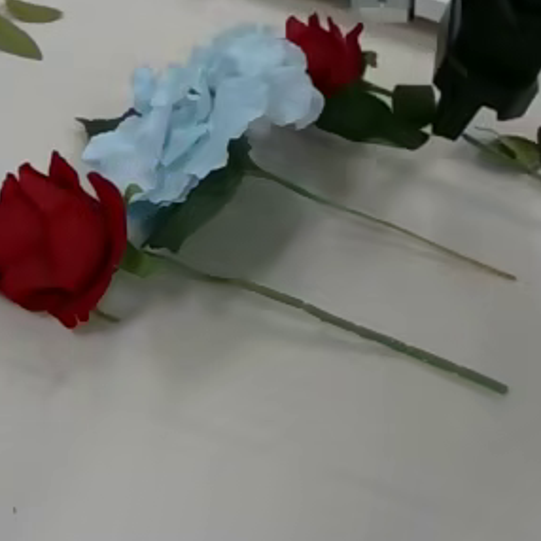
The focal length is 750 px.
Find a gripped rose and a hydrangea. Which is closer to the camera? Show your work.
Gripped rose: at (326, 53), depth ≈ 51.0 cm
Hydrangea: at (205, 112), depth ≈ 43.4 cm
Comparison: 43.4 < 51.0
Closer to the camera: hydrangea
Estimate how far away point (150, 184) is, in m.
0.425
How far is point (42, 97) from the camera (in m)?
0.540
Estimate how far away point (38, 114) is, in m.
0.527
